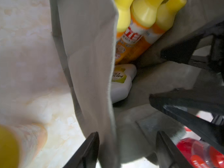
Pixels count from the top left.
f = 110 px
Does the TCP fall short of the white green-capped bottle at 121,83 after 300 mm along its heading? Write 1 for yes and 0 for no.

0

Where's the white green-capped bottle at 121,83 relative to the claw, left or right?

left

